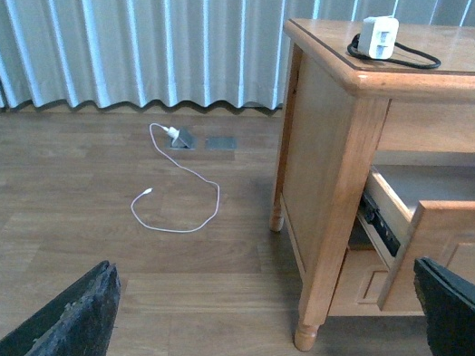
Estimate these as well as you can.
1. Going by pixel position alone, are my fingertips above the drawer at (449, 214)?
no
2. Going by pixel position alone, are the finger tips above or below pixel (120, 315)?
above
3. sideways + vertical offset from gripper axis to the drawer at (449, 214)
19.5 centimeters to the right; 10.6 centimeters down
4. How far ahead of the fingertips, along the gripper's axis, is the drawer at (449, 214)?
20.2 centimeters
